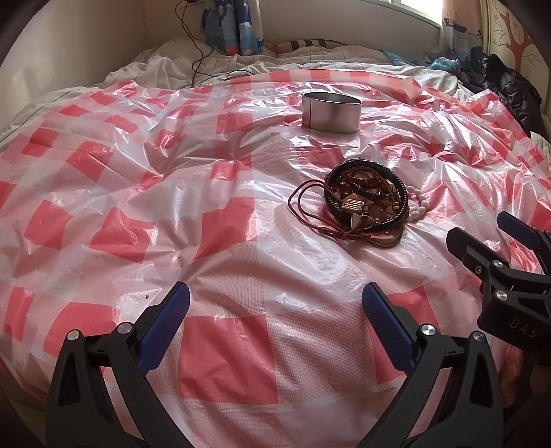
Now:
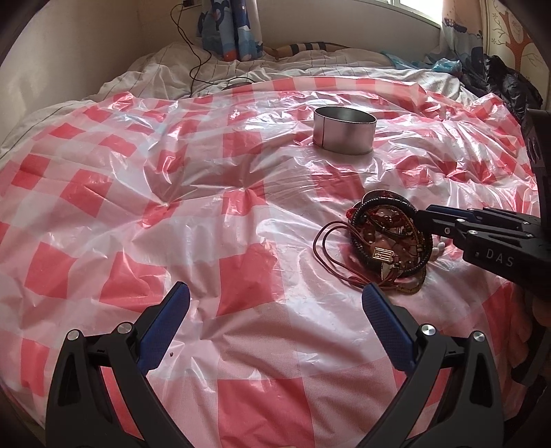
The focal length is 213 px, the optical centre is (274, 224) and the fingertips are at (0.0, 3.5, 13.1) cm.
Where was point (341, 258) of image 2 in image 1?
[315, 213]
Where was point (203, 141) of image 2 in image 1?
[199, 121]
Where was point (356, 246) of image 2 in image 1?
[329, 202]
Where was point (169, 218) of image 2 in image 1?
[162, 182]
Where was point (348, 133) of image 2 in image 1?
[333, 113]
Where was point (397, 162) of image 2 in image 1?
[380, 139]
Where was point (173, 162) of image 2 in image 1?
[170, 140]
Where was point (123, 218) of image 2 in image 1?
[121, 184]
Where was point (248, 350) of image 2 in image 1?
[217, 288]
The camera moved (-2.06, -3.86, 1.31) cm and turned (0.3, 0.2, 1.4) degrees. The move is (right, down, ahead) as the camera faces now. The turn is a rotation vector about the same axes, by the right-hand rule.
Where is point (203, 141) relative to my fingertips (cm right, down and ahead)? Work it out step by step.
Match in image 1: (199, 121)
Lens distortion: too large to triangulate
Depth ≈ 29.6 cm
Right of the camera ≈ -10.9 cm
Down from the camera ≈ -12.7 cm
Offset = (right, down, depth) - fingertips = (-10.9, -12.7, 29.6) - (0.0, 3.5, 13.1) = (-10.9, -16.2, 16.5) cm
If I closed now, would that point be between the fingertips? no
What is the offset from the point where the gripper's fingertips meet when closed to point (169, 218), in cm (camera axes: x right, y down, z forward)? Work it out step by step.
Match in image 1: (162, 182)
Lens distortion: too large to triangulate
Depth ≈ 21.1 cm
Right of the camera ≈ -11.4 cm
Down from the camera ≈ -0.7 cm
Offset = (right, down, depth) - fingertips = (-11.4, -0.7, 21.1) - (0.0, 3.5, 13.1) = (-11.4, -4.2, 8.0) cm
If I closed now, would that point be between the fingertips? no
